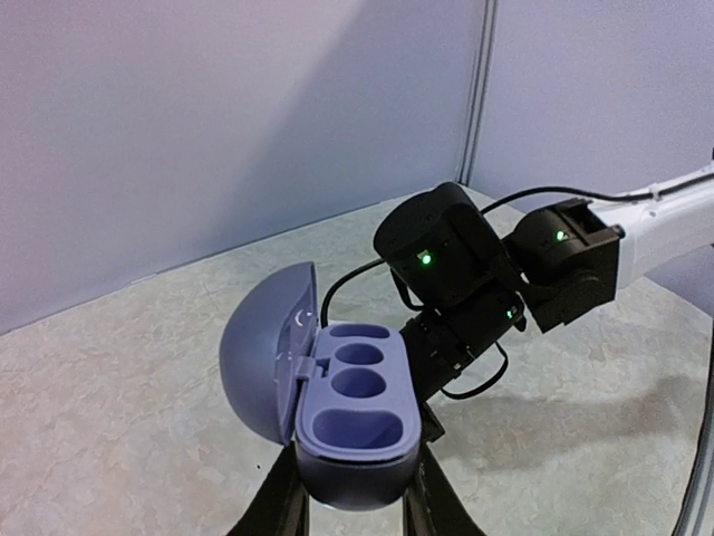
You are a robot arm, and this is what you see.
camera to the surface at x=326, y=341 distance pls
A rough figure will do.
It's roughly 10 cm from the lens.
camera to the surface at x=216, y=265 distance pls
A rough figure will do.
It's roughly 56 cm from the lens.
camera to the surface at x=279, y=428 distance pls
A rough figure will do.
It's roughly 7 cm from the lens.
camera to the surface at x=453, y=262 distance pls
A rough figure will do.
It's roughly 23 cm from the lens.
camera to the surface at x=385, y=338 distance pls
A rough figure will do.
It's roughly 11 cm from the lens.
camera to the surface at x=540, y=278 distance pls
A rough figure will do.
It's roughly 24 cm from the lens.
